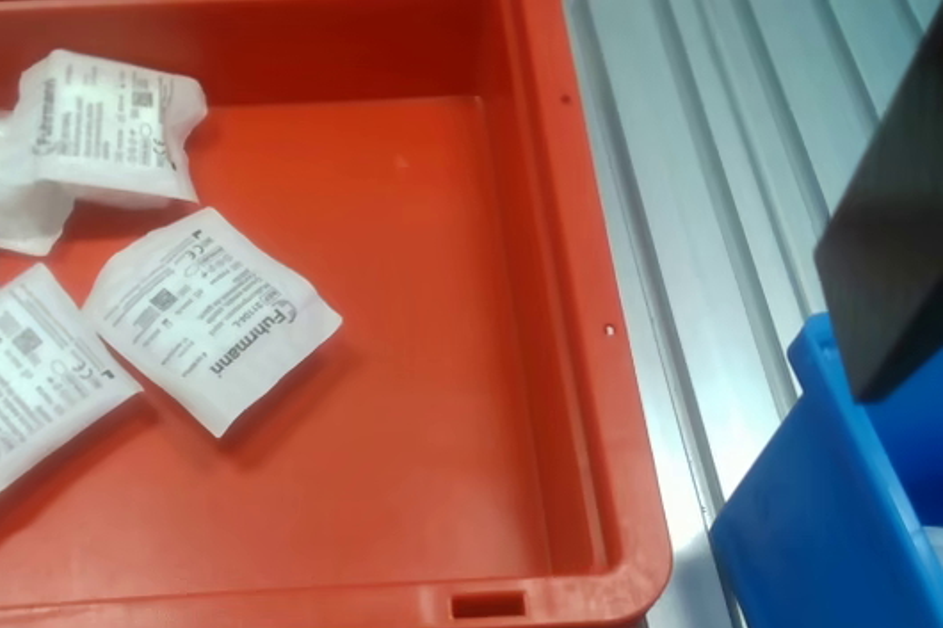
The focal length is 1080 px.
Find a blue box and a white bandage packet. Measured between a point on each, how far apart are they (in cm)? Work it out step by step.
Blue box: at (830, 564), depth ~ 32.8 cm
White bandage packet: at (205, 312), depth ~ 41.6 cm
Offset in the image plane ~ 21.8 cm
Depth offset = 41.6 - 32.8 = 8.8 cm
Distance = sqrt(offset in the image plane**2 + depth offset**2) = sqrt(21.8**2 + 8.8**2) = 23.5 cm
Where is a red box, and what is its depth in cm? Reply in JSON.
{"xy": [431, 516], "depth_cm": 41.0}
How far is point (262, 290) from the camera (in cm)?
42.0
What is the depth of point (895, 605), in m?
0.296
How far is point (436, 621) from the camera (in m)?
0.314
